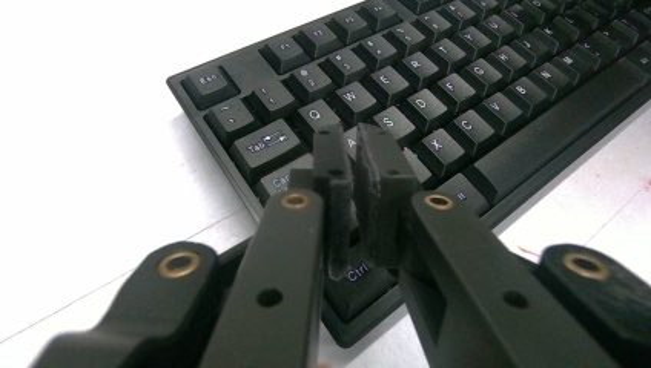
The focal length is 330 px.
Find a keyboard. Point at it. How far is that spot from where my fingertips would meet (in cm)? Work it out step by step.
Where the fingertips would meet: pixel (340, 169), depth ≈ 10.8 cm
Keyboard: pixel (496, 82), depth ≈ 15.1 cm
Forward = object depth - fingertip depth = 15.1 - 10.8 = 4.3 cm
Right of the fingertips ≈ 7.3 cm
Down from the fingertips ≈ -4.2 cm
Distance = √(forward² + right² + down²) = √(4.3² + 7.3² + (-4.2)²) = 9.5 cm
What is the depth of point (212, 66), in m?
0.142
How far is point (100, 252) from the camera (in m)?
0.121
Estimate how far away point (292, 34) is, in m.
0.159
